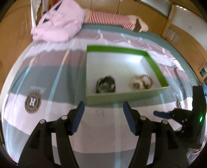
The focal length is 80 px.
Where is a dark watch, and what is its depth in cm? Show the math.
Location: (105, 84)
Endpoints: (95, 84), (115, 84)
Apparent size = 115 - 95 = 20 px
True size ~ 5.8 cm
Distance = focal length * true size / apparent size = 80 * 5.8 / 20 = 23.2 cm
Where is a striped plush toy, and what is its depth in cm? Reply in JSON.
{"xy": [111, 20], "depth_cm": 72.8}
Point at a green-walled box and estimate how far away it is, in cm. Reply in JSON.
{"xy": [156, 68], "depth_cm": 27.6}
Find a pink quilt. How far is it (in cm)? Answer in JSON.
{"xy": [58, 24], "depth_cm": 37.1}
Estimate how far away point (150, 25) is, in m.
0.973
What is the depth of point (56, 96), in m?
0.215
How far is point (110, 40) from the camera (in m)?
0.474
